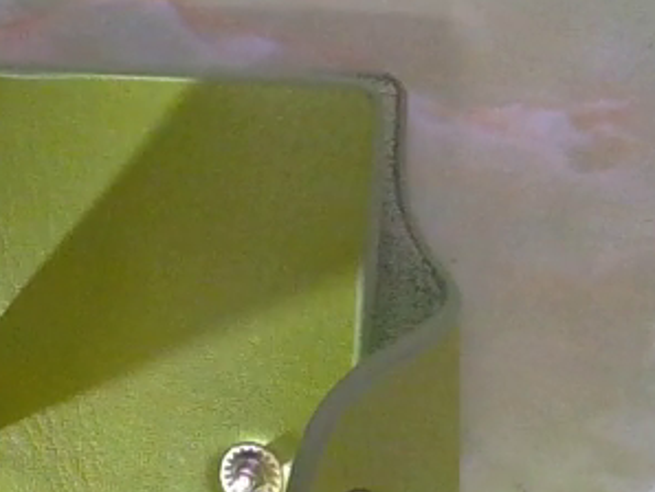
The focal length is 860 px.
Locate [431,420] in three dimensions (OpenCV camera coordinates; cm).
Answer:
(1.4, 2.3, 11.3)

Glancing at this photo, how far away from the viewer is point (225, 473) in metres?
0.11

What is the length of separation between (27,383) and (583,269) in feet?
0.25

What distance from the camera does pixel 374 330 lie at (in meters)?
0.11

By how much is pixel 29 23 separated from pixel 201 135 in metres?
0.04

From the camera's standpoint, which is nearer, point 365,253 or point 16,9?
point 365,253

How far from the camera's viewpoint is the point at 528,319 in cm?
11.8

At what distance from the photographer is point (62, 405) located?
0.12 m

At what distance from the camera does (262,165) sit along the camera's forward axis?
0.345ft

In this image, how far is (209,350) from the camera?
0.358ft

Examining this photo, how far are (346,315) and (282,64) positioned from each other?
40mm

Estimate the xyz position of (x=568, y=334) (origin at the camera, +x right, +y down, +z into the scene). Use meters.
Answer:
(0.032, 0.012, 0.117)

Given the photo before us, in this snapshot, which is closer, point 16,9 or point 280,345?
point 280,345

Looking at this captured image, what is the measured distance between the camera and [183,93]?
10.6 centimetres

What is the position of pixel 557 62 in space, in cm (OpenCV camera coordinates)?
(3.1, -2.4, 11.5)

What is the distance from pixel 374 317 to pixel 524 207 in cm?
2.7

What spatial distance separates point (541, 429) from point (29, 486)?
71 mm

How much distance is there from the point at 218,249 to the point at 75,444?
35 mm

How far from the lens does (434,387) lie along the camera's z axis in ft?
0.37

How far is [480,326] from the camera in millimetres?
120
